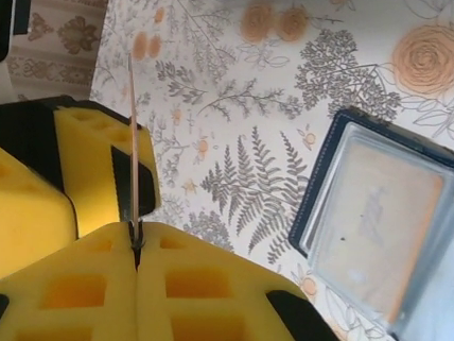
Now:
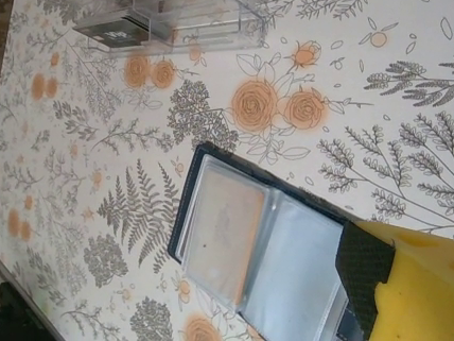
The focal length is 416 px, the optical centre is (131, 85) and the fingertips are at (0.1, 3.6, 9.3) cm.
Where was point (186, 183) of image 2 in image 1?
[318, 158]
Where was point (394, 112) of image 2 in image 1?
out of view
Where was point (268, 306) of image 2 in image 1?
[445, 333]
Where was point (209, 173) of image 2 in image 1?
[355, 147]
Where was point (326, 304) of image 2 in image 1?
out of view
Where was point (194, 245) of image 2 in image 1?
[327, 237]
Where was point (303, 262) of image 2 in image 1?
out of view
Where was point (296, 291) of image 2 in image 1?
out of view
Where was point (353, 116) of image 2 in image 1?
out of view
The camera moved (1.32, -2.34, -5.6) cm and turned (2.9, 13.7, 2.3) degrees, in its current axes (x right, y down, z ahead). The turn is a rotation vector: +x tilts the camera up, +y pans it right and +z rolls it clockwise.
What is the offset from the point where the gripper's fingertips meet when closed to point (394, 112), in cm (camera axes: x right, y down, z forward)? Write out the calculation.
Match in image 1: out of view, so can't triangulate
Estimated depth ≈ 24.5 cm
Right of the camera ≈ 15.7 cm
Down from the camera ≈ 1.6 cm
Offset = (right, down, depth) - fingertips = (15.7, 1.6, 24.5) - (0.1, 3.6, 9.3) = (15.6, -2.0, 15.2) cm
Between the fingers? no
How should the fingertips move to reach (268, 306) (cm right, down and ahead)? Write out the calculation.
Match in image 1: (445, 333)
Lens distortion: small
Without the rotation = (445, 333) rotated by (-2.9, -13.7, -2.3) degrees = (325, 316)
Disparity in x = 325 - 268 = 57 px
Pixels from centre = 325 - 131 = 194 px
Depth = (focal length · move right - pixels from centre · move ahead) / disparity = (416 · 1.32 - 194 · (-5.6)) / 57 = (549.12 - (-1086.4)) / 57 = 1635.52 / 57 = 28.7 cm
Right of the camera ≈ 9.6 cm
Down from the camera ≈ 15.4 cm
Offset = (right, down, depth) - fingertips = (9.6, 15.4, 28.7) - (0.1, 3.6, 9.3) = (9.5, 11.8, 19.4) cm
Between the fingers? no
